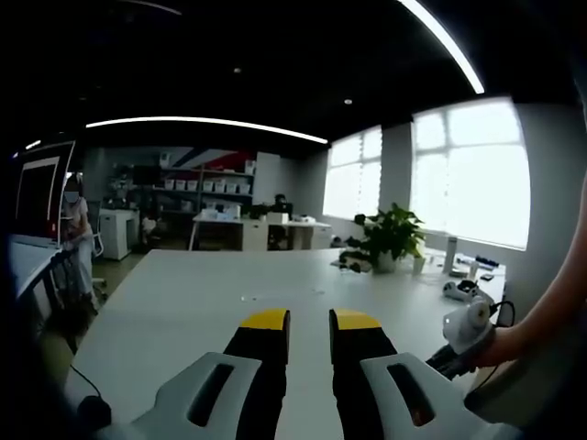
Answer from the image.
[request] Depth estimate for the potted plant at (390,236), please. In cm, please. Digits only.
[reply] 94.4
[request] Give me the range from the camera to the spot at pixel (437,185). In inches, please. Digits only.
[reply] 89.2
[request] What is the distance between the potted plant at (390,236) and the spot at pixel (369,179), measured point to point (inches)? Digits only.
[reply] 111.7
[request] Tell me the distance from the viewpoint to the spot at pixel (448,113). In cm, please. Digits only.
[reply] 194.5
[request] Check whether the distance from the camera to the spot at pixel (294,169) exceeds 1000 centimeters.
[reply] no
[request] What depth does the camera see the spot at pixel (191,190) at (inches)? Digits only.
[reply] 154.0
